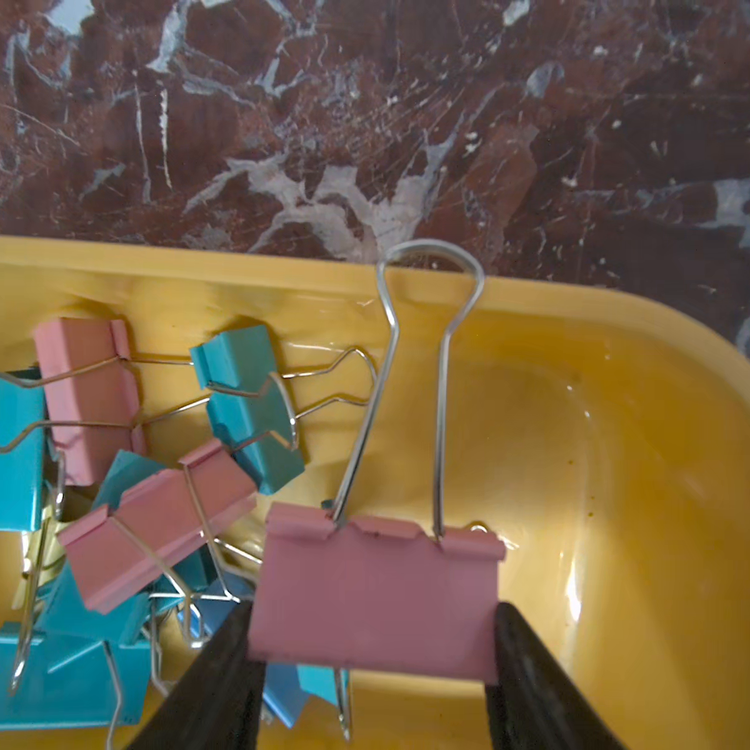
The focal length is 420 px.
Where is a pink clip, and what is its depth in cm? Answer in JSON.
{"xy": [374, 583], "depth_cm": 8.7}
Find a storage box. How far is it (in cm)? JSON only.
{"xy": [662, 312], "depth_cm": 7.8}
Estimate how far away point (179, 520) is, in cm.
12.4
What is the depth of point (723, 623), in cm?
9.4
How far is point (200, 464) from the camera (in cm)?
13.7
